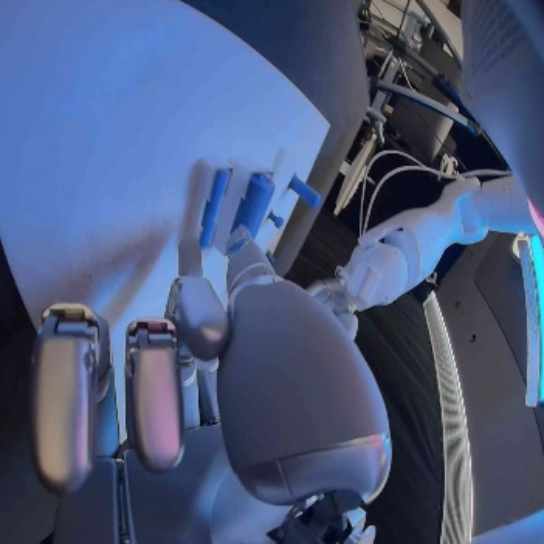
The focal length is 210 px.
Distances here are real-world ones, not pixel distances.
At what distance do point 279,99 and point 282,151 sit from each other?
0.06 metres

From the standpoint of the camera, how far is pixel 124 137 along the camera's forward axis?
0.07m

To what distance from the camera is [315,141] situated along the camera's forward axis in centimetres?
29.3

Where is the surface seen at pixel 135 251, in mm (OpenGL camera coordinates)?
(-81, 12, -107)

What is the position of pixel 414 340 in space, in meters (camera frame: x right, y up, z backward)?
(1.498, -0.508, -1.886)

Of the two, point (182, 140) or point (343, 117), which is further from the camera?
point (343, 117)

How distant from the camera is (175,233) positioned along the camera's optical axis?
0.13 m

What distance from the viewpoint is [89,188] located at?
0.211 feet

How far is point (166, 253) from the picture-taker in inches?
5.32

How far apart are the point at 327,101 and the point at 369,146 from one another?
4.636 feet

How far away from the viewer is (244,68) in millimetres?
109

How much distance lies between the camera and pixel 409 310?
2.19 metres

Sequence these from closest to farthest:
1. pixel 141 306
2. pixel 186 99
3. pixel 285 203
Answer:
pixel 186 99
pixel 141 306
pixel 285 203

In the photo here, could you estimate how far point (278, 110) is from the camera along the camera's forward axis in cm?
16.7

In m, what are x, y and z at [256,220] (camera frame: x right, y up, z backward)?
(-0.012, 0.034, -0.171)

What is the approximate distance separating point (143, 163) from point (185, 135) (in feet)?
0.09

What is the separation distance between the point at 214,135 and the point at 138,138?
0.05 m

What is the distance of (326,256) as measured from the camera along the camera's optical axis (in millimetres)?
1917

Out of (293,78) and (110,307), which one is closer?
(110,307)

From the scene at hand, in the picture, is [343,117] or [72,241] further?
[343,117]

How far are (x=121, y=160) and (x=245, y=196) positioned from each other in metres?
0.10

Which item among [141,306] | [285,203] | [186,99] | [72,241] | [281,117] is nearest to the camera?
[72,241]

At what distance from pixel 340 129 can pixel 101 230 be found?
45.6 centimetres
